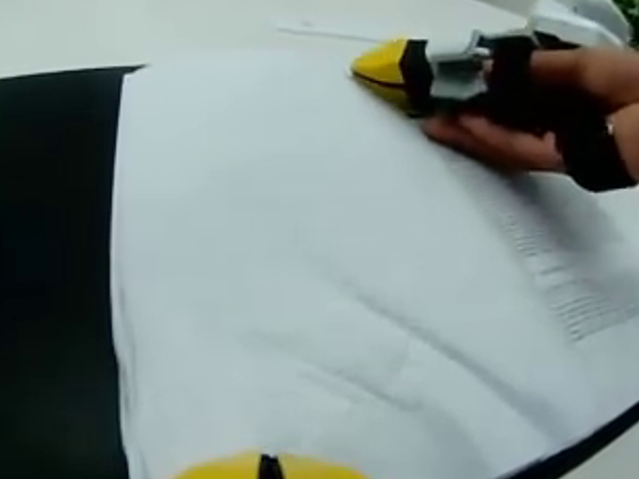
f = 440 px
**Is it the case that the white turned page at (324,258) is closer to the camera than the surface at (42,108)? Return a boolean.**
true

**Guess how far the surface at (310,23) is from the lens. Reply in plain English.**
Maybe 44.3 centimeters.

**How far does the surface at (13,216) sit from the white turned page at (324,258)? Reply in plain English.**
That's roughly 14.1 centimeters.

**Tell which is farther away: the surface at (231,442) or the surface at (409,204). Reply in plain English.**
The surface at (409,204), I'd say.

**By how much does the camera's distance to the surface at (13,216) exceed its distance to the surface at (198,444)? Reply in plain English.**
The surface at (13,216) sits 4.7 centimeters further back.

**Camera-to-surface at (252,260) range? Reply in plain English.**
Maybe 17.2 centimeters.

**What's the straight distance from the surface at (409,204) over to the surface at (252,260)? Reply in plain English.**
9.1 centimeters

**Calculate the distance from the surface at (231,442) to the surface at (42,108). Reply in plain English.**
They're about 23.3 centimeters apart.

